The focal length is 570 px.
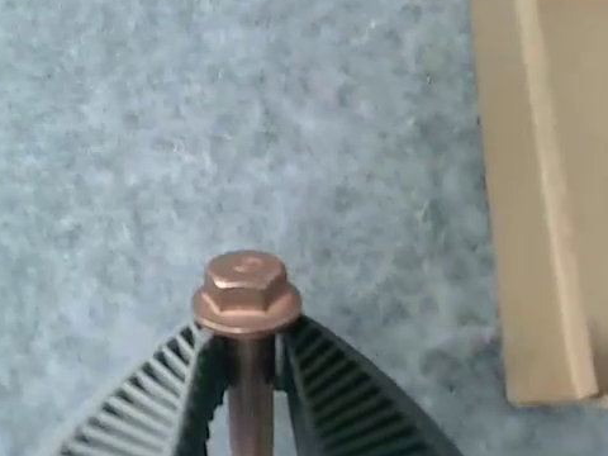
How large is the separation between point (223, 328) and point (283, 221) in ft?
0.26

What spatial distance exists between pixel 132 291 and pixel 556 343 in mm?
113

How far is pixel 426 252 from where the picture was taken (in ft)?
0.56

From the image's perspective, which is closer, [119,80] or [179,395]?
[179,395]

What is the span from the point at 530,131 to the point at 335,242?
6.1 centimetres

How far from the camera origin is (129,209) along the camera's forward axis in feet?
0.57

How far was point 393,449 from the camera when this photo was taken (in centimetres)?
8.3

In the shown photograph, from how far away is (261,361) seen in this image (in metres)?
0.11

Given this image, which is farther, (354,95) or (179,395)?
(354,95)

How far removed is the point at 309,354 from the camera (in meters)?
0.10

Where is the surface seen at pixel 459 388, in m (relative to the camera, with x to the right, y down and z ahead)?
(0.043, 0.045, 0.158)

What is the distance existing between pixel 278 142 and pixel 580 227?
3.76 inches

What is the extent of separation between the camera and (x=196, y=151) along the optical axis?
18.0cm

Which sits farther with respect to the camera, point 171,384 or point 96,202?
point 96,202

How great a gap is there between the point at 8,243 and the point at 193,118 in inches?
2.64

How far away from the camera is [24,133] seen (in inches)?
7.10

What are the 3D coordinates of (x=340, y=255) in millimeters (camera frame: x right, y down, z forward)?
(11, 8, 170)

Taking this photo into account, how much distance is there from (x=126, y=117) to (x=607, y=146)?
15.2 centimetres

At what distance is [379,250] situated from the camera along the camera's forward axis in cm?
17.1

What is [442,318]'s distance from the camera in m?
0.16

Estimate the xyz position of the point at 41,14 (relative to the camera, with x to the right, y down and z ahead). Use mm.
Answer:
(-88, -71, 195)
